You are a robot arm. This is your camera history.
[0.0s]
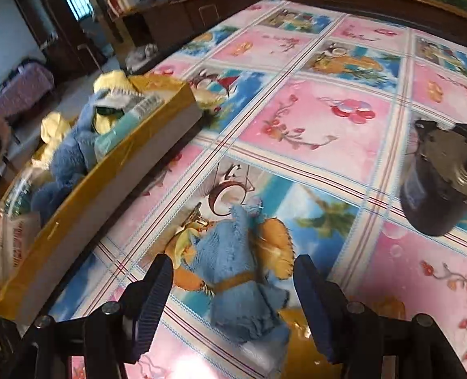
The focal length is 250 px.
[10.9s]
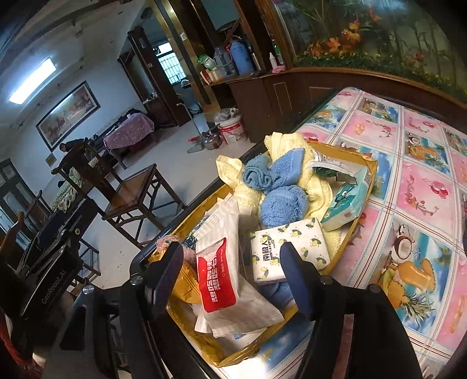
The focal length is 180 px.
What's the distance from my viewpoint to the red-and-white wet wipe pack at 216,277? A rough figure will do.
14 centimetres

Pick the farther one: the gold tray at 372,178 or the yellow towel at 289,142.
the yellow towel

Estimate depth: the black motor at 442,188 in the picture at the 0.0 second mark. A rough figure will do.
11 centimetres

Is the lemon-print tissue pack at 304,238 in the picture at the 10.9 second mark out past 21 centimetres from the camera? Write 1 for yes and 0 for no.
0

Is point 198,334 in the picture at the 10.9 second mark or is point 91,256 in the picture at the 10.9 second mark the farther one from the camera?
point 91,256 in the picture at the 10.9 second mark

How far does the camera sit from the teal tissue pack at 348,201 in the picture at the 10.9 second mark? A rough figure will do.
15 centimetres

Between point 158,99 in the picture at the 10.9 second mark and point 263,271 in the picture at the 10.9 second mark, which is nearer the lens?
point 263,271 in the picture at the 10.9 second mark

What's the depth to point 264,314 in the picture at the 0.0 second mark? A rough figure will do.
13 centimetres

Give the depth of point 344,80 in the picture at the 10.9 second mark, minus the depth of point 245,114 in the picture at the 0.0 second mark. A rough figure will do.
59 centimetres

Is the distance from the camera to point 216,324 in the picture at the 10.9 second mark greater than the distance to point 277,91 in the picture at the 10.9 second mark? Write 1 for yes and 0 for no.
0

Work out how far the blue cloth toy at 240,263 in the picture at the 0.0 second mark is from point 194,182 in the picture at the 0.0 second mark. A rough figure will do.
10 centimetres

